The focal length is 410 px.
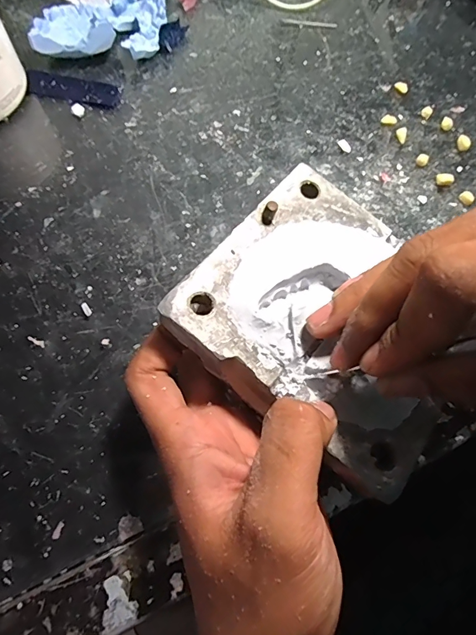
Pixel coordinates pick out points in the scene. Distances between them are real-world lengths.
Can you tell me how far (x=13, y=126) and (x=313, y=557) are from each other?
331mm

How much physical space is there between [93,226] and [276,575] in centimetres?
22.1

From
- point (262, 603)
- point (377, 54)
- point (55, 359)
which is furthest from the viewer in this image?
point (377, 54)

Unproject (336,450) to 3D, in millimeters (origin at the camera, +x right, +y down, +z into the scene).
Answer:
(40, 55, 167)

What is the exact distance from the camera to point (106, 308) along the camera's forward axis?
23.9cm

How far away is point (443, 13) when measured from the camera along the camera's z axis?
367mm

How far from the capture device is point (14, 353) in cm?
22.6

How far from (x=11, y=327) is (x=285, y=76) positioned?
278 mm

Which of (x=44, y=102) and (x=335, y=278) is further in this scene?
(x=44, y=102)

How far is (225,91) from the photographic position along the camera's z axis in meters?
0.317

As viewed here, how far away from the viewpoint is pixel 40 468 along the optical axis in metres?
0.203

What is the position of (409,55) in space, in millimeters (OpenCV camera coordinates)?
(144, -219, 339)

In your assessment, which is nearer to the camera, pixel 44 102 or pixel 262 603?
pixel 262 603

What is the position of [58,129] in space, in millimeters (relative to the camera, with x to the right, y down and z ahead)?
(-130, -136, 294)

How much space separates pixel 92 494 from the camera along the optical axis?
20.0cm

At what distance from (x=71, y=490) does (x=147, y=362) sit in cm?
7.9

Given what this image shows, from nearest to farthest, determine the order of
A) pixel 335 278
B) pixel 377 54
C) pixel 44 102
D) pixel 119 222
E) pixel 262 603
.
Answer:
pixel 262 603, pixel 335 278, pixel 119 222, pixel 44 102, pixel 377 54

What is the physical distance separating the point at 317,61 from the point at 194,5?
0.402 feet

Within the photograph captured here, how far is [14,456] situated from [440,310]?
206mm

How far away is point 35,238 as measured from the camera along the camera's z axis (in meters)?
0.257

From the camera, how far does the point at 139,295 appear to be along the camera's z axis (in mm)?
244

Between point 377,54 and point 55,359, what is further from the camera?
point 377,54

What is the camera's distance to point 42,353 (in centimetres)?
22.6
